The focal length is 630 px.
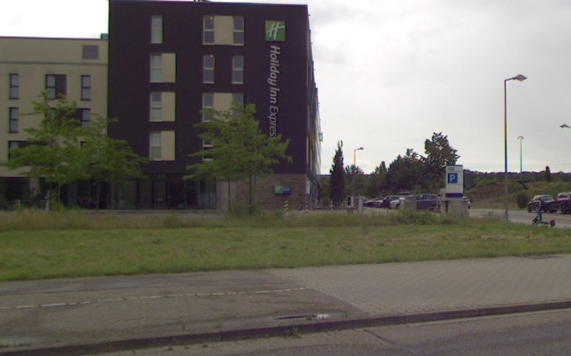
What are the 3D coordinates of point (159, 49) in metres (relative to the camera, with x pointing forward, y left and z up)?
(52.89, 9.75, 9.84)

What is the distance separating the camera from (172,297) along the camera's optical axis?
24.8ft

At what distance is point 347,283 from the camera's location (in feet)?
27.5

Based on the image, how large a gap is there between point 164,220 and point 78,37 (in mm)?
46140

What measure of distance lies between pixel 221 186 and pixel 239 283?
44135 mm

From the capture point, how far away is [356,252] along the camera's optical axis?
11.9m

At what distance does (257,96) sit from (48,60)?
22.8 meters

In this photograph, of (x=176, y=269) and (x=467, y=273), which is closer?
(x=467, y=273)

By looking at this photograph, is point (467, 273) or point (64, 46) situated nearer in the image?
point (467, 273)

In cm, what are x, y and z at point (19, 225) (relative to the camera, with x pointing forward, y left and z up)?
(2372, 905, -161)

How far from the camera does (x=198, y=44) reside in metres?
52.7

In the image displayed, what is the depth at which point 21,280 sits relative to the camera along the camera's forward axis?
30.6 feet

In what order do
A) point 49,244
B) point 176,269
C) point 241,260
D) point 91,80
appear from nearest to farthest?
point 176,269
point 241,260
point 49,244
point 91,80

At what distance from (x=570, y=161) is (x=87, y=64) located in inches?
1782

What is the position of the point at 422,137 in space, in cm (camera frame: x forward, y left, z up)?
(4762, -1050, 298)

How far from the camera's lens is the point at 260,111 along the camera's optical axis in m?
52.2

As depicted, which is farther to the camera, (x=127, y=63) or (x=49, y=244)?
(x=127, y=63)

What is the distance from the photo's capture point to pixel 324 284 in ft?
27.4

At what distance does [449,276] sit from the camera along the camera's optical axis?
8.88 metres

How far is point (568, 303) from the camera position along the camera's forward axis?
7.18 m

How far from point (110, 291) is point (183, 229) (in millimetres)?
12491

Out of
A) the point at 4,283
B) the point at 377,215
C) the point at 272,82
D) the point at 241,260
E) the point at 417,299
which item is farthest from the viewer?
the point at 272,82

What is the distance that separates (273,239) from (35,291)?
906 cm
